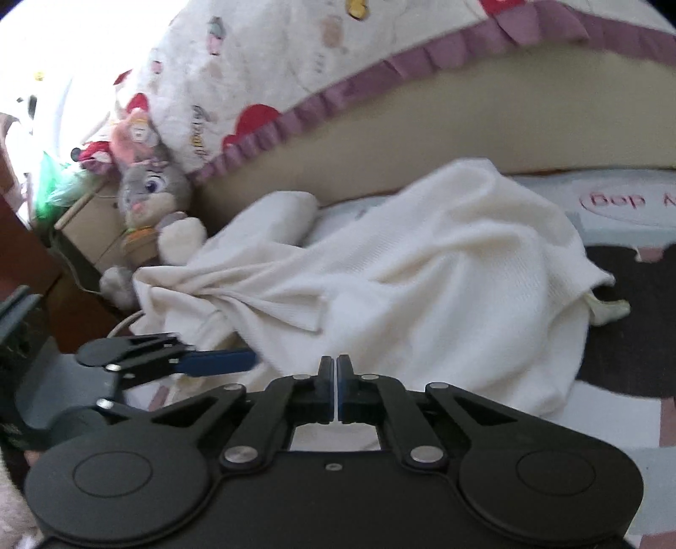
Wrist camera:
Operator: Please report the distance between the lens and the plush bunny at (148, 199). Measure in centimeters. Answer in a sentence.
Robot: It's 63.8 centimeters away.
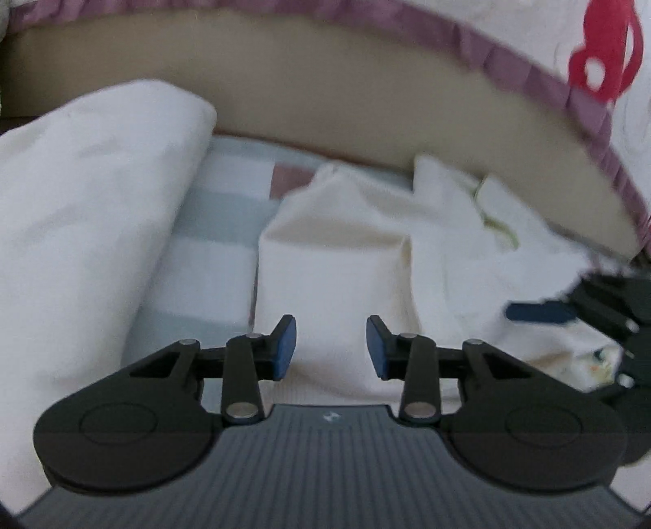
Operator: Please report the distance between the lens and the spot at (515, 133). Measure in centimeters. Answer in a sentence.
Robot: It's 29.8 centimeters away.
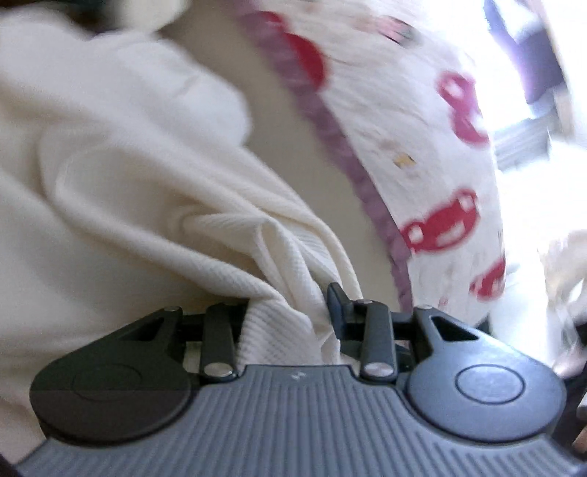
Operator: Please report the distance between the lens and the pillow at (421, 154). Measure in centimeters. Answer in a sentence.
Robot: It's 56.0 centimeters away.
